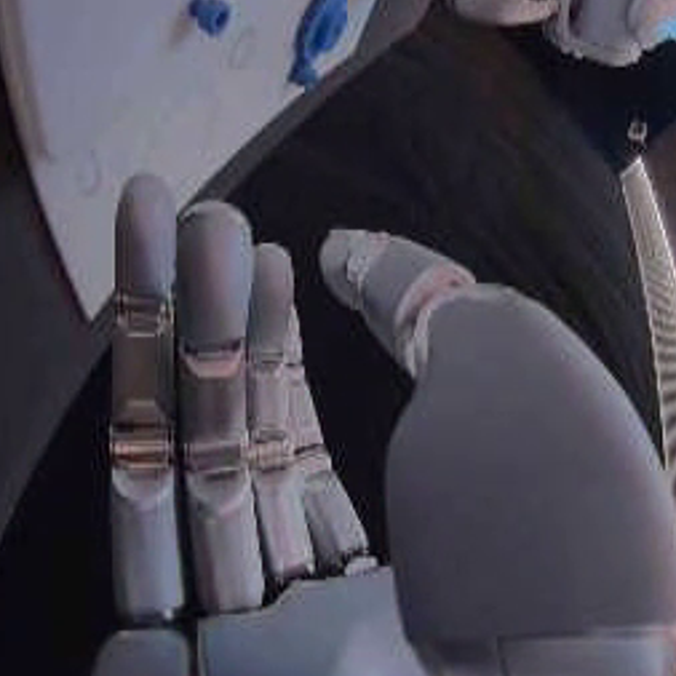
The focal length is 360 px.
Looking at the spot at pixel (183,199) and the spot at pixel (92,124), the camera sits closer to the spot at pixel (92,124).
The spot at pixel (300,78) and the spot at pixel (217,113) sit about 0.10 metres from each other.
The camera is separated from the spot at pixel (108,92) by 0.13 metres.
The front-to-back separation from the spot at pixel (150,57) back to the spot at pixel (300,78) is 0.16 metres.
